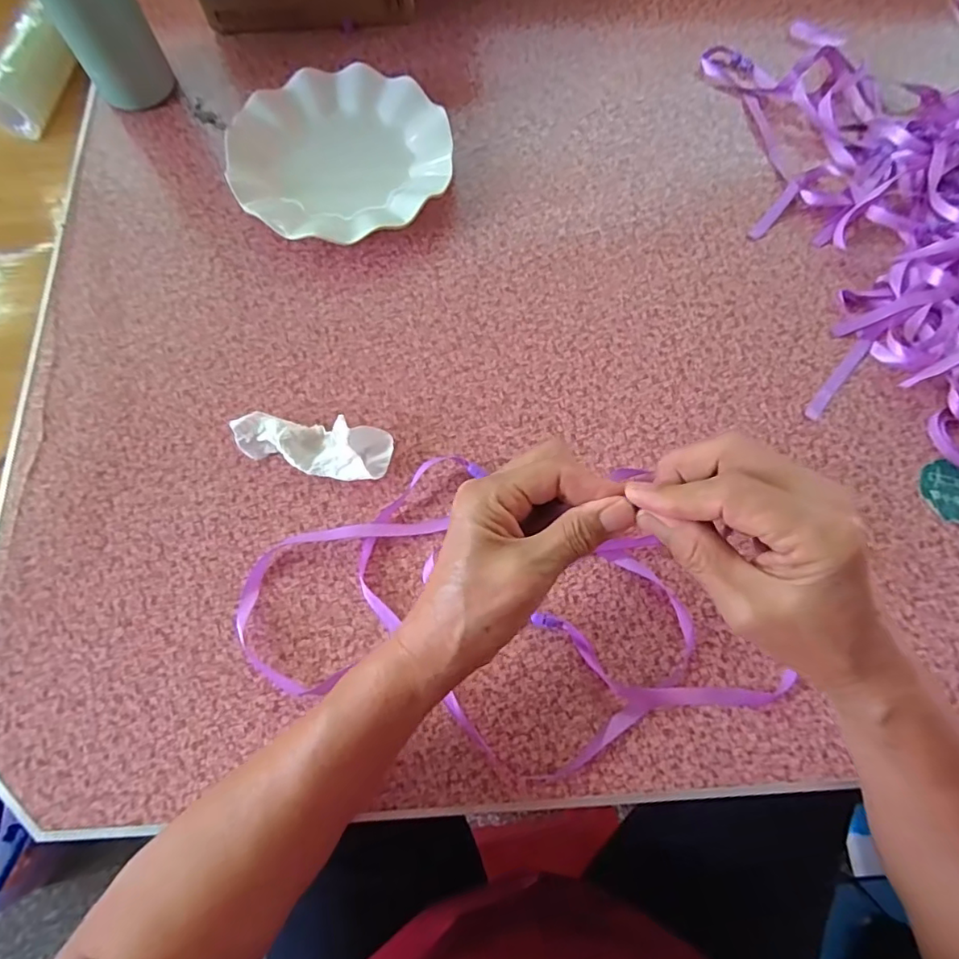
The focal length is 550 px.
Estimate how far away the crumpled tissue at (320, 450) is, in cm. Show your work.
Endpoints: (228, 424), (393, 453)
Actual span: about 11.6 cm
Span in the image = sqrt((393 - 228)^2 + (453 - 424)^2) = 168 px
Distance = focal length * actual span / span in the image = 550 * 11.6 / 168 = 38.0 cm
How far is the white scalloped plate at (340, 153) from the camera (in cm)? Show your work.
Endpoints: (224, 153), (452, 153)
Actual span: about 19.2 cm
Span in the image = 452 - 224 = 228 px
Distance = focal length * actual span / span in the image = 550 * 19.2 / 228 = 46.3 cm
